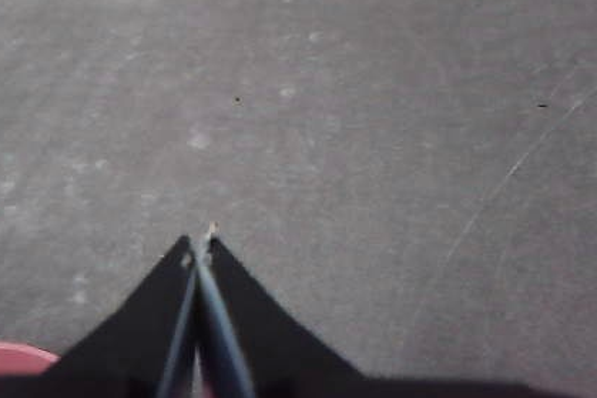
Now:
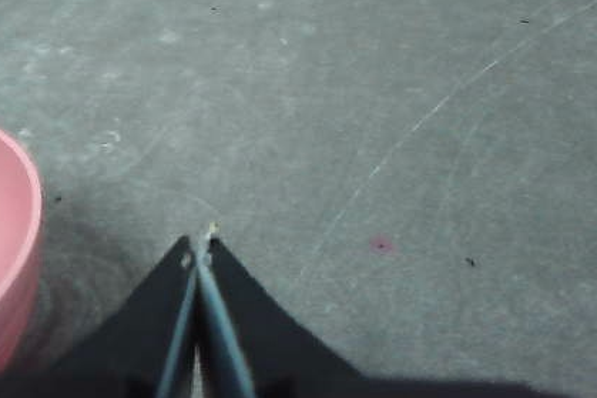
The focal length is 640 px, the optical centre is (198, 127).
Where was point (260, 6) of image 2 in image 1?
[282, 94]
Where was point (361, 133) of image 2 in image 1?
[397, 266]
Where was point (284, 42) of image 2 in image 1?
[311, 143]
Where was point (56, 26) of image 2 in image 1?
[87, 130]
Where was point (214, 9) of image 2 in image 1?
[238, 99]
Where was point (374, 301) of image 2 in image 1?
out of view
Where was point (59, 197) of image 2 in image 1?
hidden
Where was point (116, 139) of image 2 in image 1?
hidden
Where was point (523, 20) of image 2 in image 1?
[542, 104]
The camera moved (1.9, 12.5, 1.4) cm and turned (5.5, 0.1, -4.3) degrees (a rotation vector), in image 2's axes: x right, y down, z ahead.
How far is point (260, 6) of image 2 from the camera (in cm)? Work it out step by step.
In image 1: (282, 94)
Lens distortion: small
With the camera's turn undone = (282, 94) rotated by (-5.5, -0.1, 4.3) degrees = (281, 162)
Disparity in y = 162 - 6 = 156 px
Pixels from centre = 162 - 127 = 35 px
Depth = (focal length * move down - pixels from centre * move ahead) / disparity = (640 * 12.5 - 35 * 1.4) / 156 = (8000 - 49) / 156 = 7951 / 156 = 51.0 cm
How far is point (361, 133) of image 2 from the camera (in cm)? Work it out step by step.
In image 1: (397, 266)
Lens distortion: small
With the camera's turn undone = (397, 266) rotated by (-5.5, -0.1, 4.3) degrees = (388, 347)
Disparity in y = 347 - 133 = 214 px
Pixels from centre = 347 - 127 = 220 px
Depth = (focal length * move down - pixels from centre * move ahead) / disparity = (640 * 12.5 - 220 * 1.4) / 214 = (8000 - 308) / 214 = 7692 / 214 = 35.9 cm
